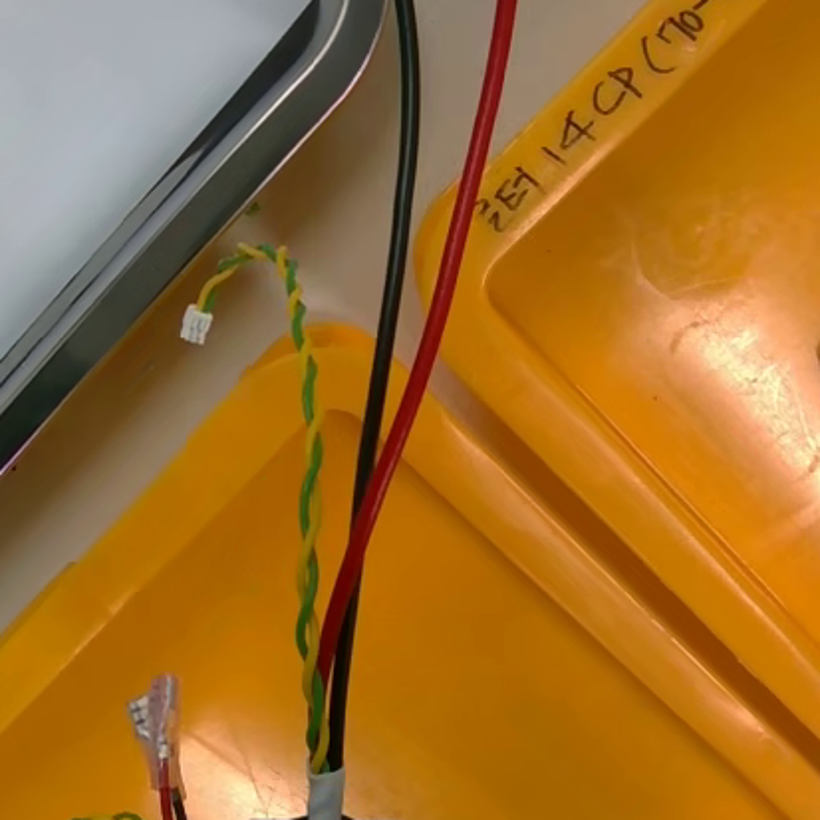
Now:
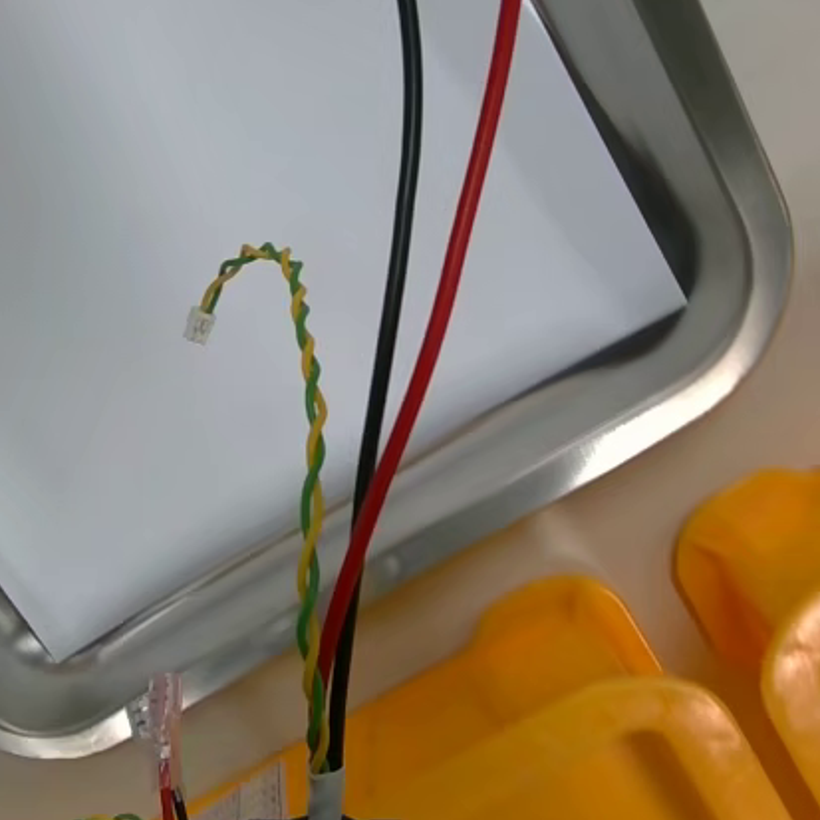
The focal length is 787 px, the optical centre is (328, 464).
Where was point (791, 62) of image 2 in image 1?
out of view
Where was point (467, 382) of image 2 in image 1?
[147, 138]
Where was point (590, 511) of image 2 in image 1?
[319, 248]
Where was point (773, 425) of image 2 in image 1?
[471, 114]
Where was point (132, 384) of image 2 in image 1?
out of view
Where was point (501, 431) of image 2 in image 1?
[191, 178]
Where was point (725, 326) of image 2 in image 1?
out of view
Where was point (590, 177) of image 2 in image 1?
out of view
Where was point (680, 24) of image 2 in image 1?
out of view
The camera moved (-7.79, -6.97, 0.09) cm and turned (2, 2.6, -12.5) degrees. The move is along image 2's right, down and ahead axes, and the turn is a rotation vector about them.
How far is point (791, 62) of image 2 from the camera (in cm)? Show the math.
Match in image 1: out of view, so can't triangulate
Depth ≈ 19.3 cm
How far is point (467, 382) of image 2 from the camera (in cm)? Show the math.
Match in image 1: (147, 138)
Lens distortion: small
Without the rotation = (147, 138) rotated by (-2, -2.6, 12.5) degrees = (184, 132)
Shift in x = 184 − 467 = -283 px
Pixels from centre = 184 − 328 = -144 px
Depth = (focal length × move right − pixels from centre × move ahead) / shift = (787 × (-7.79) − (-144) × 0.09) / (-283) = (-6130.73 − (-12.96)) / (-283) = -6117.77 / (-283) = 21.6 cm
